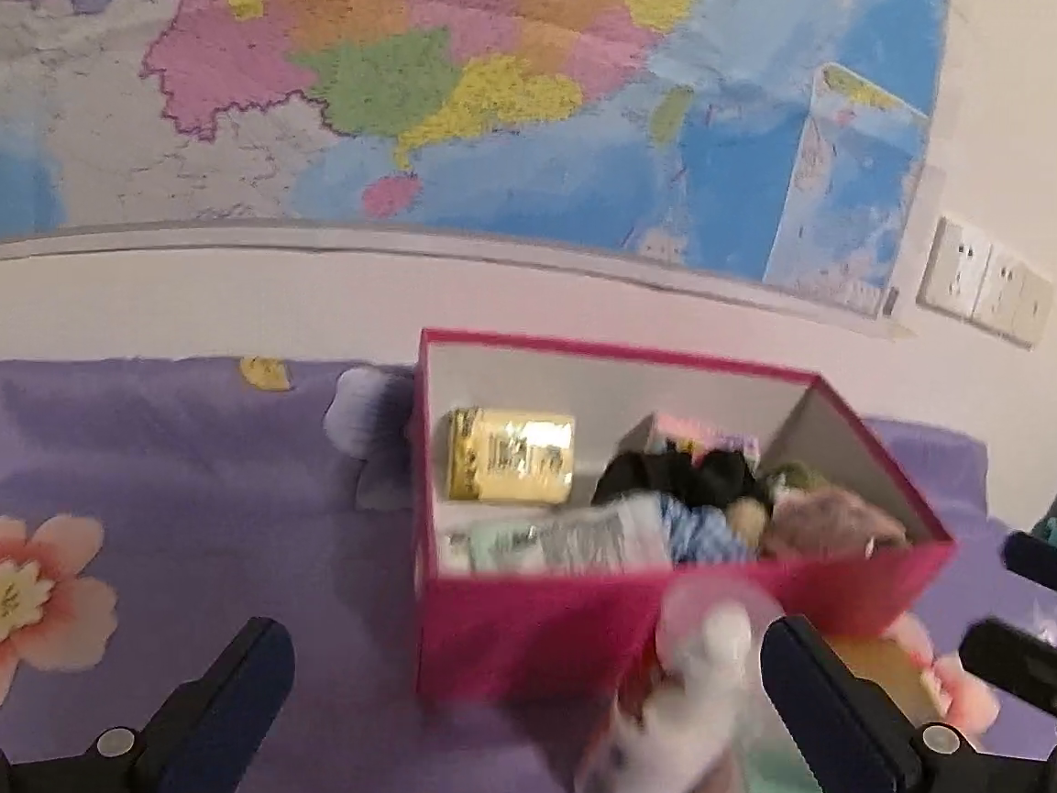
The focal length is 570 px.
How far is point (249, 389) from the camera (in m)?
0.350
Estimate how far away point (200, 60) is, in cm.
23.9
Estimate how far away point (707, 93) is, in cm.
30.5
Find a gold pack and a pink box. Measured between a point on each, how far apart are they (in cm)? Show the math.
Gold pack: at (513, 456), depth ~ 34.8 cm
Pink box: at (555, 639), depth ~ 23.7 cm
Gap in the image plane ~ 8.3 cm
Depth gap = 34.8 - 23.7 = 11.1 cm
Distance = sqrt(gap in the image plane**2 + depth gap**2) = sqrt(8.3**2 + 11.1**2) = 13.9 cm
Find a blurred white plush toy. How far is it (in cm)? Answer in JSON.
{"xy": [674, 740], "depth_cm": 18.5}
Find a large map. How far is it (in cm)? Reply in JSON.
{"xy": [390, 43], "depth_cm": 26.3}
